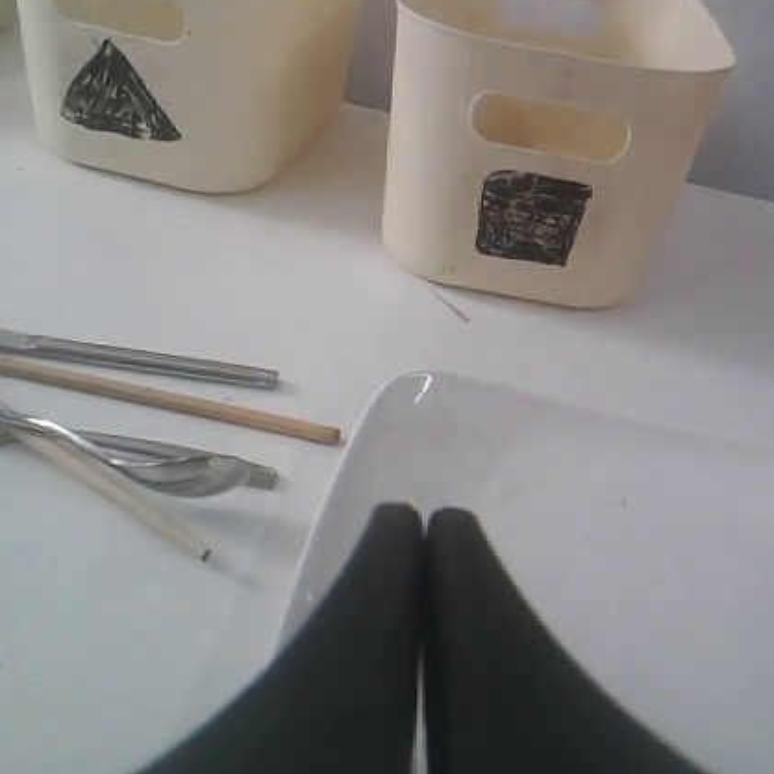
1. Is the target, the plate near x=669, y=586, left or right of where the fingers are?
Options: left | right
right
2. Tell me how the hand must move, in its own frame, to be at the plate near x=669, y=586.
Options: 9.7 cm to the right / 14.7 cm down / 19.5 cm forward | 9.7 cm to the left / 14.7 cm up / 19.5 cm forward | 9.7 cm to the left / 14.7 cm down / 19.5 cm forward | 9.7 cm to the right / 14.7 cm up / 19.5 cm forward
9.7 cm to the right / 14.7 cm down / 19.5 cm forward
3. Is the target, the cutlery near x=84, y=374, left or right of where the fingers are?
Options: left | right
left
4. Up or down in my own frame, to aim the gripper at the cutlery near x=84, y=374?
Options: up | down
down
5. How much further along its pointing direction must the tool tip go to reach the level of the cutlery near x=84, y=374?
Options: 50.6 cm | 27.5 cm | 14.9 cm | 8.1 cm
27.5 cm
